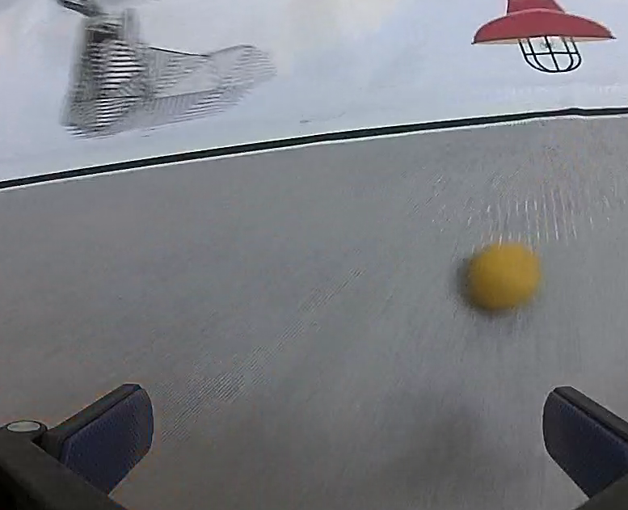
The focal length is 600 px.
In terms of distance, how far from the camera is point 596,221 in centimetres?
23.6

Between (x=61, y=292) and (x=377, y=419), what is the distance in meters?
0.15

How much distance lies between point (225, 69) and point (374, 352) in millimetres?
186

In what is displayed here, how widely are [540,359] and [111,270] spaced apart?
188mm

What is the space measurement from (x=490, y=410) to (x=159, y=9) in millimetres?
299

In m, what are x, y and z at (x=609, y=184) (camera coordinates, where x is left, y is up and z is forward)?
(-0.131, 0.031, 0.244)

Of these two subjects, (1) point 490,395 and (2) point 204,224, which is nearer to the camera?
(1) point 490,395

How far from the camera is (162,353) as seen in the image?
0.24 m

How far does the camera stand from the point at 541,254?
9.15 inches

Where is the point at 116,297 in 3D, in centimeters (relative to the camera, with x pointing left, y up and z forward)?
(8.7, -1.9, 25.7)

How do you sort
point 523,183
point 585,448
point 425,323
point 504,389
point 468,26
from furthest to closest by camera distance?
point 468,26 > point 523,183 > point 425,323 > point 504,389 > point 585,448

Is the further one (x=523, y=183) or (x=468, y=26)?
(x=468, y=26)

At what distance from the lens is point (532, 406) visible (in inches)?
7.88

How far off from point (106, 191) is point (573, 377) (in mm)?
232

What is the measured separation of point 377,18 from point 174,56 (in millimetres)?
120

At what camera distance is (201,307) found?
0.25 meters

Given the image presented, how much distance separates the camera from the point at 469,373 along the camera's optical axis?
0.21m

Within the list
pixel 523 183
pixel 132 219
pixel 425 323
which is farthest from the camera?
pixel 132 219

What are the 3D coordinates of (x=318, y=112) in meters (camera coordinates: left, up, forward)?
(-0.002, 0.071, 0.295)

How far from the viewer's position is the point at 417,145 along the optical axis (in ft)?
0.90

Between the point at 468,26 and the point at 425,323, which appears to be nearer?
the point at 425,323

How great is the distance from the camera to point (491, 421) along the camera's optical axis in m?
0.20

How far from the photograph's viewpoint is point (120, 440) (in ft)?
0.40
